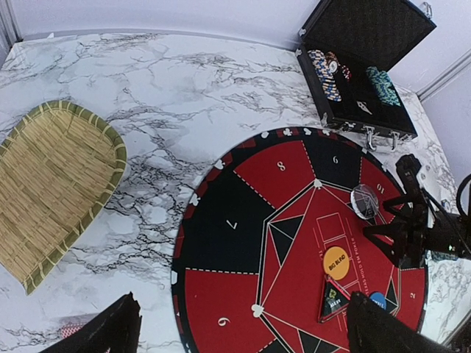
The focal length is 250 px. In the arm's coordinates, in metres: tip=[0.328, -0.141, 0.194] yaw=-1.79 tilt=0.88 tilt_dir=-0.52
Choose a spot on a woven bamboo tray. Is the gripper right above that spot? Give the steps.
Woven bamboo tray: pixel (62, 157)
Going straight down, the gripper lands at: (187, 290)
Offset right in the image ≈ -0.171 m
Offset up in the image ≈ 0.141 m
Image right, in the arm's axes = (cos(yaw), sin(yaw)) = (cos(-1.79), sin(-1.79)) = (-0.217, -0.976)
Image up, in the arm's axes = (-sin(yaw), cos(yaw)) = (0.976, -0.217)
Move = offset right × image right + offset up × image up = -0.171 × (-0.217, -0.976) + 0.141 × (0.976, -0.217) = (0.175, 0.136) m
New position = tip + move = (0.328, -0.141) + (0.175, 0.136) = (0.503, -0.005) m
Distance to move = √(0.175² + 0.136²) = 0.222 m
Lined up (within 0.02 m)? 0.222 ≥ 0.02, so no
